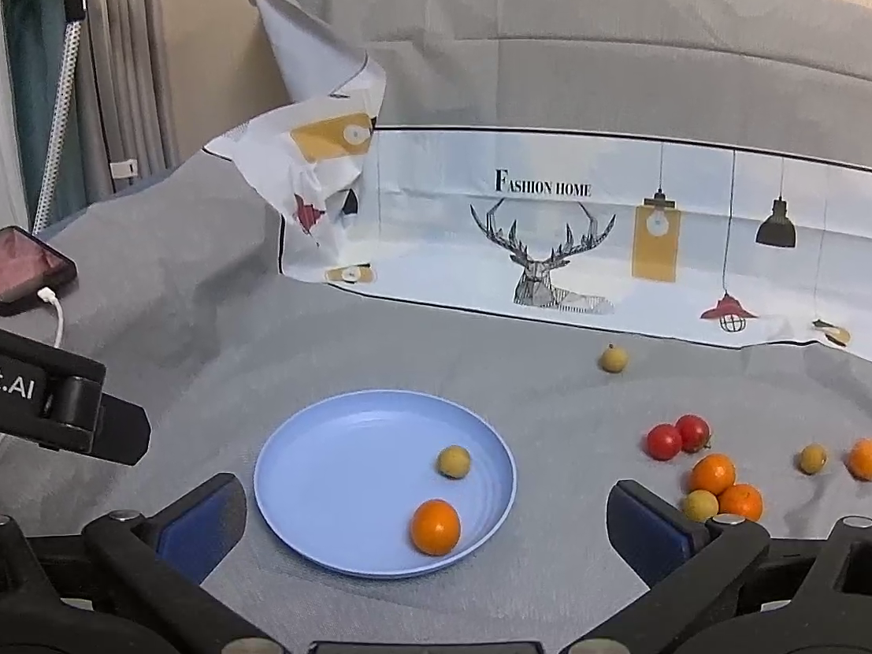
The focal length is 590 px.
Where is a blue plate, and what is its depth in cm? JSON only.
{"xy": [343, 475], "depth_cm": 45.2}
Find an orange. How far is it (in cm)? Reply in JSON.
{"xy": [434, 525], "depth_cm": 38.2}
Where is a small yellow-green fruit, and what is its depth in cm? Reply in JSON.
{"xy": [452, 464], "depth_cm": 44.5}
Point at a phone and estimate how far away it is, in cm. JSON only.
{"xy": [5, 265], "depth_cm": 40.0}
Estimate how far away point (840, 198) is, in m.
0.61
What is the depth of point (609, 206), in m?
0.72
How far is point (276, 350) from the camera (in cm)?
60.9
